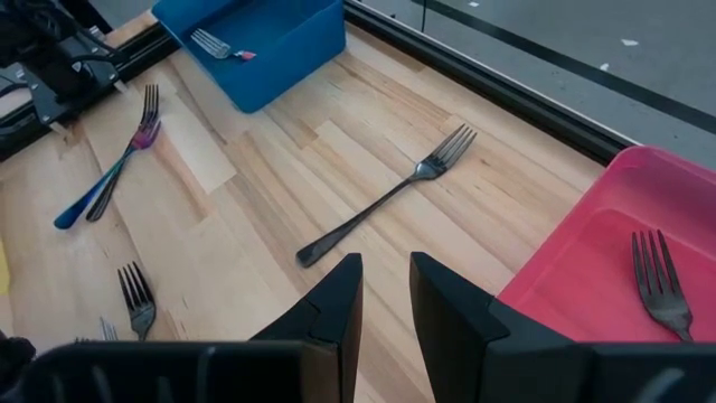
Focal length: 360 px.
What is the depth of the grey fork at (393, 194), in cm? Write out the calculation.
Real span ≈ 21.7 cm
Opposite edges: (301, 266), (475, 132)
Span in the image = √((475 - 301)² + (266 - 132)²) = 220 px
Distance = focal length · real span / span in the image = 360 · 21.7 / 220 = 35.5 cm
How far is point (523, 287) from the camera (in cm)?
27.4
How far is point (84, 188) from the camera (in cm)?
45.6
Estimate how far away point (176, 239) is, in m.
0.38
